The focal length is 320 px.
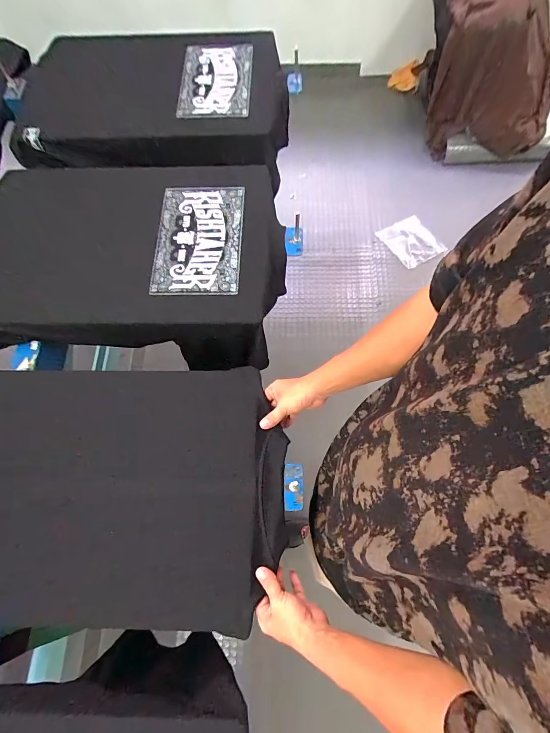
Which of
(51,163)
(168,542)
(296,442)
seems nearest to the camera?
(168,542)

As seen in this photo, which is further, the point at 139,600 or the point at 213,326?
the point at 213,326

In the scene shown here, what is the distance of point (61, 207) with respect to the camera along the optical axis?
2.698 feet

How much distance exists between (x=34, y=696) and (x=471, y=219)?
2.525 meters

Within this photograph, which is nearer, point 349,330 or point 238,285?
point 238,285

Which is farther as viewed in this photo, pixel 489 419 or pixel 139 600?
pixel 139 600

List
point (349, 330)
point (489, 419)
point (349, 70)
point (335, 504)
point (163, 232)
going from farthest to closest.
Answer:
point (349, 70) → point (349, 330) → point (163, 232) → point (335, 504) → point (489, 419)

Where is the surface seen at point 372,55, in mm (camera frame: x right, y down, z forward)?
(604, -1823, 2261)

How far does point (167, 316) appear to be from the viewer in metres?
0.628

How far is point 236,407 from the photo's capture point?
551 millimetres

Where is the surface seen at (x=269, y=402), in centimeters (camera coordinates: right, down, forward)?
(-0.8, 7.4, 55.7)

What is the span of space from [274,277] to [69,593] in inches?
26.84

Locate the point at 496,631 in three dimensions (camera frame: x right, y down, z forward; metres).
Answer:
(0.117, 0.141, 0.141)

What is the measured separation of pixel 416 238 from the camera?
174.1 centimetres

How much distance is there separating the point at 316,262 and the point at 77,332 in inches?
52.26

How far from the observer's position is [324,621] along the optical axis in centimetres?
36.8

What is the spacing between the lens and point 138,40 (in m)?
0.974

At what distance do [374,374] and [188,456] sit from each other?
32.3 cm

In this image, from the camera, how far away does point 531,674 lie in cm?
11.9

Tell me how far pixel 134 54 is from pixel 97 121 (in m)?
0.196

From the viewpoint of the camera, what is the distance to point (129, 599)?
1.343 ft

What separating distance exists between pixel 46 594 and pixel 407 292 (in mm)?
1684

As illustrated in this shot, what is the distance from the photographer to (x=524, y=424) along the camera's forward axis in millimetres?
175
